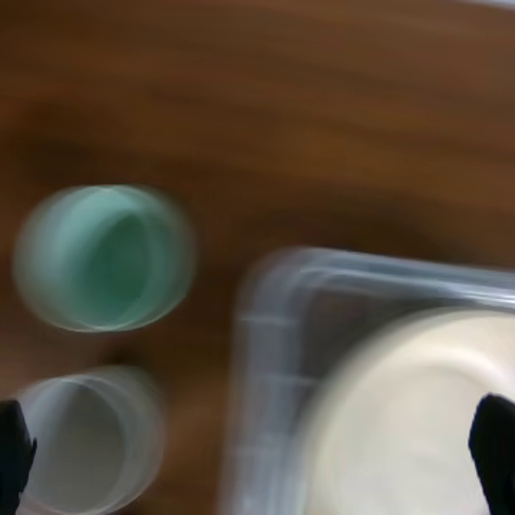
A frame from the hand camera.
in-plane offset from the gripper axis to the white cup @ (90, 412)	Left 110 mm, then down 155 mm
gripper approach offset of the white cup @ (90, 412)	160 mm
